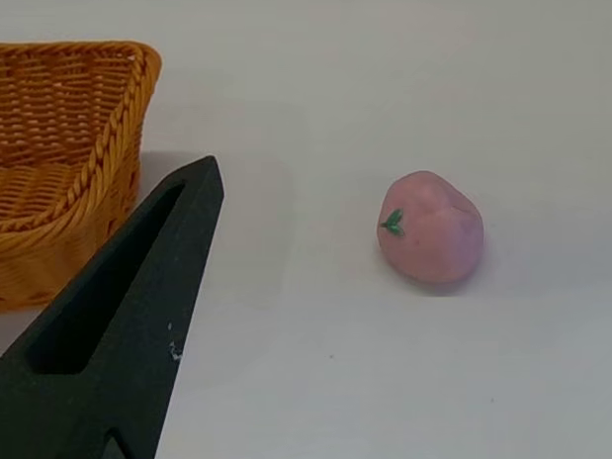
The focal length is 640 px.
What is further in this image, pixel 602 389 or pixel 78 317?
pixel 602 389

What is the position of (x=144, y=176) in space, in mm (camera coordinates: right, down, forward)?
(-104, -35, 440)

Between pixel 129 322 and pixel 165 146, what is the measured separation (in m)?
0.39

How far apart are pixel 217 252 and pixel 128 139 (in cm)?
7.8

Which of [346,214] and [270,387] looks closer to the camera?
[270,387]

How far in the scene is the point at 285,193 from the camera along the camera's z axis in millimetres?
410

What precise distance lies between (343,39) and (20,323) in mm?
352

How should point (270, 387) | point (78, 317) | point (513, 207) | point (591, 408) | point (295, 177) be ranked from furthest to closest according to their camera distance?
1. point (295, 177)
2. point (513, 207)
3. point (270, 387)
4. point (591, 408)
5. point (78, 317)

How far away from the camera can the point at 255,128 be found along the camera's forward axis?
0.47m

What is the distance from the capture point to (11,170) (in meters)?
0.45

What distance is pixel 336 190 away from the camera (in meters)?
0.41

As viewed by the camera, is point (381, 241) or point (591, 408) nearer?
point (591, 408)

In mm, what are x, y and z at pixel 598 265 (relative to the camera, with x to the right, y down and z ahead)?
(159, 20, 328)

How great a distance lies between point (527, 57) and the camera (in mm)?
504

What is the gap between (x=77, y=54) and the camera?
417 millimetres

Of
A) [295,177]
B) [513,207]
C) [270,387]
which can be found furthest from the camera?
[295,177]

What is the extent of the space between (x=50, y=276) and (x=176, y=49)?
0.31 metres

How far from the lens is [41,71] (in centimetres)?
42.5

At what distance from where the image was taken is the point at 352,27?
1.907ft

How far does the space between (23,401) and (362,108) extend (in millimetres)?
418

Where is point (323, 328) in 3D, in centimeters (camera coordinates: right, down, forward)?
(1.0, 4.9, 32.4)

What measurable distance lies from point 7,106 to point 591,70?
16.65 inches

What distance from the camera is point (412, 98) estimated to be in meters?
0.48
